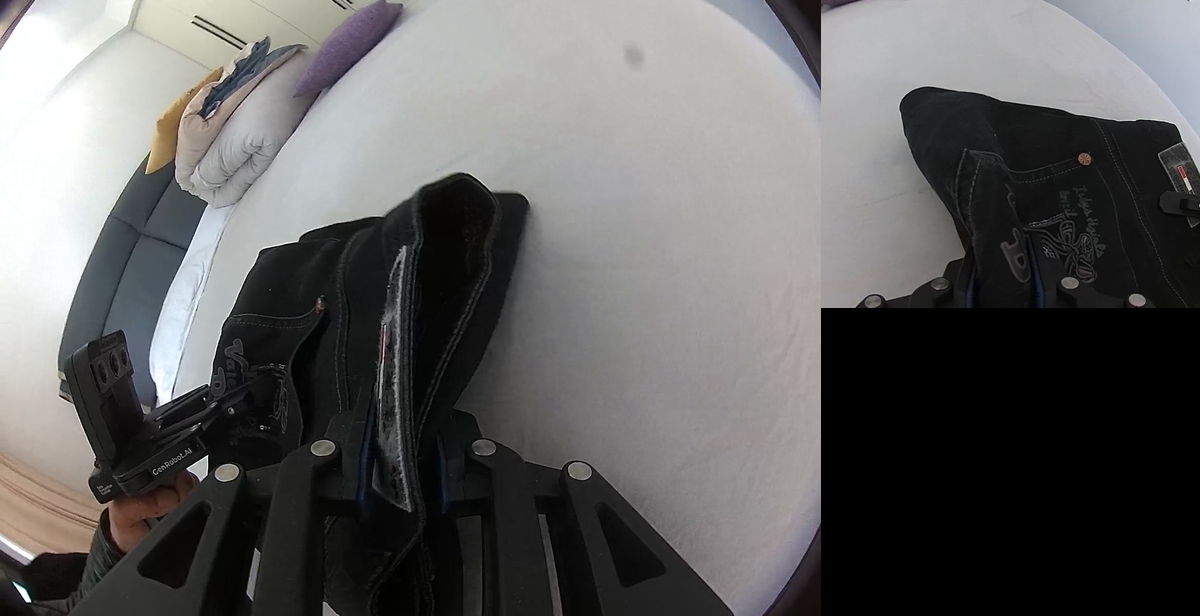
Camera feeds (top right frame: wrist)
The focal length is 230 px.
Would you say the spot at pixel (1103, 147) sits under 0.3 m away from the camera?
yes

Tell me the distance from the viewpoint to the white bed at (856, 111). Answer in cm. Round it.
21 cm

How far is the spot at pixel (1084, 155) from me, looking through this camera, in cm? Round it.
17 cm

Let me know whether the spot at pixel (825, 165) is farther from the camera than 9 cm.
yes

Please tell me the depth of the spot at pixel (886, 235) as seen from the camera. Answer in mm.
135 mm

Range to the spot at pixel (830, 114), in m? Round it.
0.20 m

